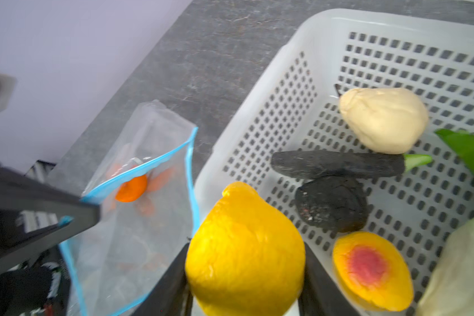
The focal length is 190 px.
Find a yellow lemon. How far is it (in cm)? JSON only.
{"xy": [245, 256], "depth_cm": 7.0}
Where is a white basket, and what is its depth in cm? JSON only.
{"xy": [356, 49], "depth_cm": 23.2}
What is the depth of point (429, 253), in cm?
19.6
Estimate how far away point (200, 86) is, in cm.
39.9
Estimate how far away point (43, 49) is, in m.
0.417
